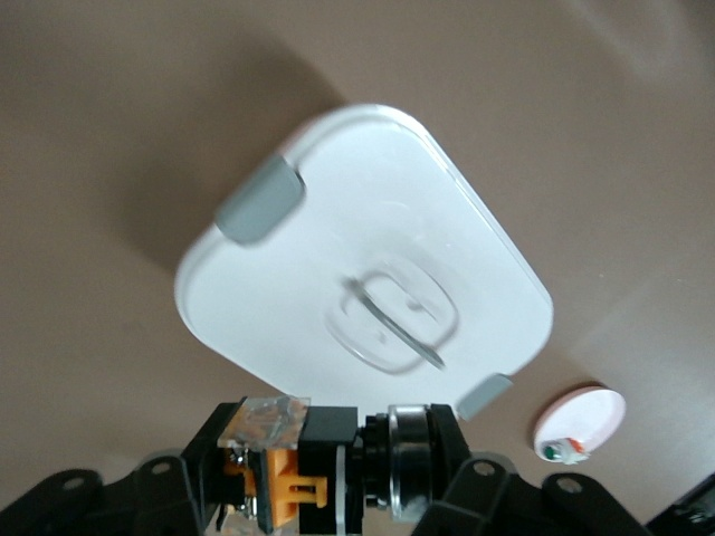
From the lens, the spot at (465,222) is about 34.6 cm away.
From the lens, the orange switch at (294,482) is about 12.1 cm away.
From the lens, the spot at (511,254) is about 37.2 cm away.
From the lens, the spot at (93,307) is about 46.0 cm away.
